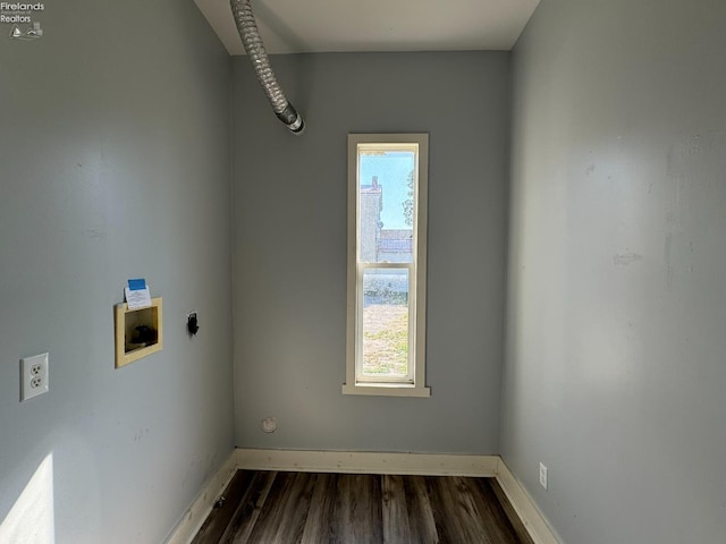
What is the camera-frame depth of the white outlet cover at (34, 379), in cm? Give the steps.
Edges: (35, 355), (35, 397)
Real size across the line of sight ~ 11.5 cm
Size in the image = 397 - 355 = 42 px
Focal length ~ 370 px
Depth = focal length * real size / size in the image = 370 * 11.5 / 42 = 101.3 cm
